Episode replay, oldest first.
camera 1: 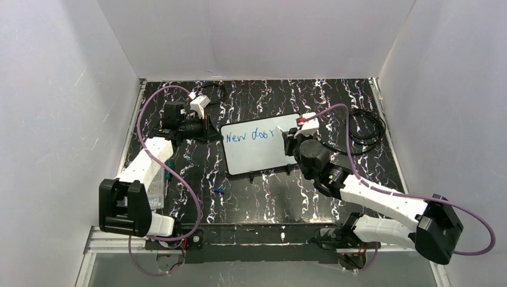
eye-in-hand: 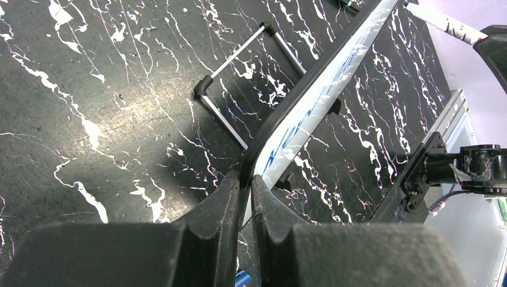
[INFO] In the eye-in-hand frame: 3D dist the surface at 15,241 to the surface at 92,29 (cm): 19.4
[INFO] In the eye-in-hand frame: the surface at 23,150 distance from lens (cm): 21.0
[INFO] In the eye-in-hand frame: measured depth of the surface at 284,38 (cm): 36.8
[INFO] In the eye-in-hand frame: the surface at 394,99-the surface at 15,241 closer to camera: surface at 15,241
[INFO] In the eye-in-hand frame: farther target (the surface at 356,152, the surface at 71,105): surface at 356,152
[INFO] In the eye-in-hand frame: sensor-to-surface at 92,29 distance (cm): 24.2
